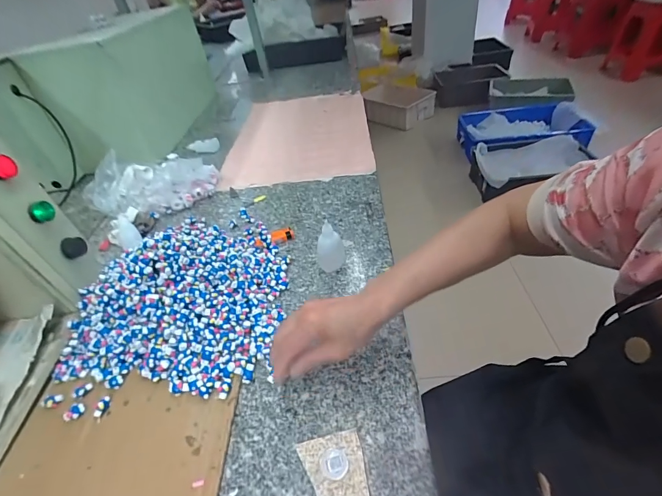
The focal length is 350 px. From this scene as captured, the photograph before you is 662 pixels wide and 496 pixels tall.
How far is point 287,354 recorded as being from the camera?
13.81 inches

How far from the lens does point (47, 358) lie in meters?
0.454

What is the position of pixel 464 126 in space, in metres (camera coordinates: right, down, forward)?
(0.809, -0.739, 2.101)

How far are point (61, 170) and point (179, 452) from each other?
86.7 cm

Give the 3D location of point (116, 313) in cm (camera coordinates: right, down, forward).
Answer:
(-29.0, 8.9, 47.0)

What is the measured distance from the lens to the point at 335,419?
37.6cm

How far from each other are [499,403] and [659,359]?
270mm

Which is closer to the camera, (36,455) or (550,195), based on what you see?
(550,195)

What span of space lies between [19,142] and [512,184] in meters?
1.778

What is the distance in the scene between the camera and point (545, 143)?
1.809 meters

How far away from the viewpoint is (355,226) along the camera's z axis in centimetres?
61.9

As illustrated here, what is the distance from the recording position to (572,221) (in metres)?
0.295

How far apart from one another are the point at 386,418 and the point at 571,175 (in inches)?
11.82

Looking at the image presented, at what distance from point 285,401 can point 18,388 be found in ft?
1.047

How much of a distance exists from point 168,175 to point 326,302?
0.504 meters

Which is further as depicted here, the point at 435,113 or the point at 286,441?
the point at 435,113

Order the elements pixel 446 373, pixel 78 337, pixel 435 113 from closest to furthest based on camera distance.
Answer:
pixel 78 337
pixel 446 373
pixel 435 113

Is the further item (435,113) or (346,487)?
(435,113)

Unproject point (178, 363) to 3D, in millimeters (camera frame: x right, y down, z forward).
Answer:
(-186, 141, 421)

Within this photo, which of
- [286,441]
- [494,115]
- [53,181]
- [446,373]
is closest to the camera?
[286,441]

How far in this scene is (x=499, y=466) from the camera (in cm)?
40.2

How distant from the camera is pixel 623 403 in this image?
223mm

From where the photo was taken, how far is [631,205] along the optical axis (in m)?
0.245
